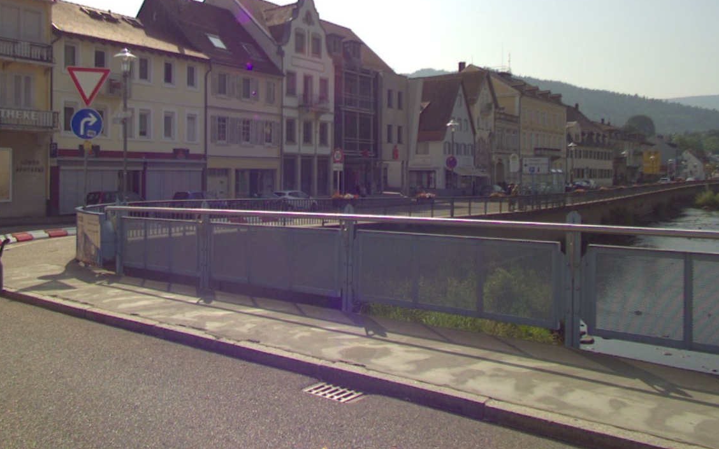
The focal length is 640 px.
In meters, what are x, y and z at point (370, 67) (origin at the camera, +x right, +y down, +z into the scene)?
(0.94, -14.18, 59.09)

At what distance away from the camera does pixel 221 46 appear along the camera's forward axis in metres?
41.8

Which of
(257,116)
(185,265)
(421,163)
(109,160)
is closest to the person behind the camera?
(185,265)

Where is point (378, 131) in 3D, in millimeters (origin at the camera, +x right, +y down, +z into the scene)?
(1621, -8249, 58621)

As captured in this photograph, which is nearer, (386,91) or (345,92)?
(345,92)

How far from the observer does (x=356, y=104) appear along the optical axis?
180 feet

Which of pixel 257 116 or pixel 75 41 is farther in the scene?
pixel 257 116

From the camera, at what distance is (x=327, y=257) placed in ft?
23.1

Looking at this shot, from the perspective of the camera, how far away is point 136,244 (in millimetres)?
8986

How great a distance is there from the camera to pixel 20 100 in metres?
28.0

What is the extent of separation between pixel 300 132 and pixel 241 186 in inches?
266

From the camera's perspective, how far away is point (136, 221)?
8.98m

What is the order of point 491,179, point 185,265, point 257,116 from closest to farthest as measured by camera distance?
point 185,265 < point 257,116 < point 491,179

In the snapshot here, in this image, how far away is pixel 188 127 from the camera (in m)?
38.0

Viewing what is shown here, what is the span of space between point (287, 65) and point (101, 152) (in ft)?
59.1

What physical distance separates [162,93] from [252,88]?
8.40m

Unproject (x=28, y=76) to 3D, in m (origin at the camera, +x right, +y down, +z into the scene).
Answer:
(-15.93, -6.91, 28.28)

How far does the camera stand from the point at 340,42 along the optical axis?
54323mm

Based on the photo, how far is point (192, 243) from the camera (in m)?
8.27

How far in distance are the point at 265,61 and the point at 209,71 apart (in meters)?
7.21

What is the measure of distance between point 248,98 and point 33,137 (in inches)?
664

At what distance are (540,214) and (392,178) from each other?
1285 inches

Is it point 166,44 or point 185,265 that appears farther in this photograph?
point 166,44
